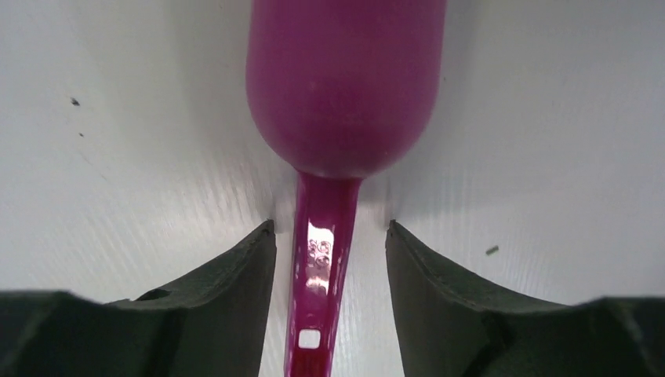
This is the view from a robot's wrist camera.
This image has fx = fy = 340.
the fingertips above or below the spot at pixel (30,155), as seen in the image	below
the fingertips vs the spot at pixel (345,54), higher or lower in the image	lower
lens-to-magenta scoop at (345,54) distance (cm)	9.2
